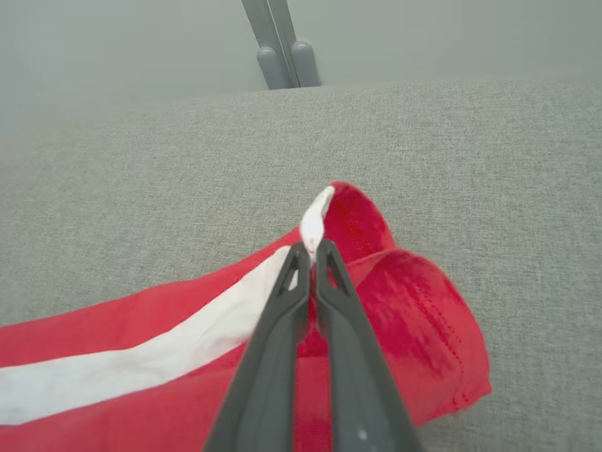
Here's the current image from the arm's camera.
> If you measured from the camera, would pixel <496, 317> or pixel <315, 54> be closer?
Pixel <496, 317> sits closer.
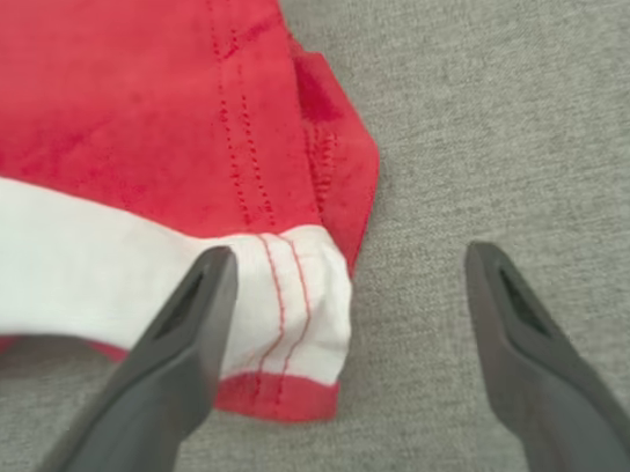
> If you measured from the camera, would pixel <270, 402> or pixel <55, 39> be closer?
Pixel <270, 402> sits closer.
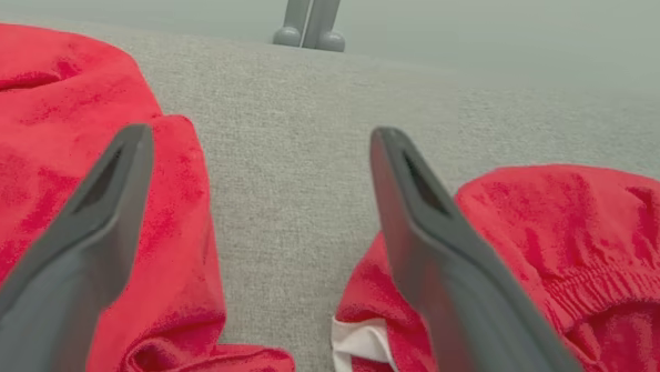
> If you measured from the camera, would pixel <169, 193> or pixel <521, 368> be closer?
Pixel <521, 368> sits closer.
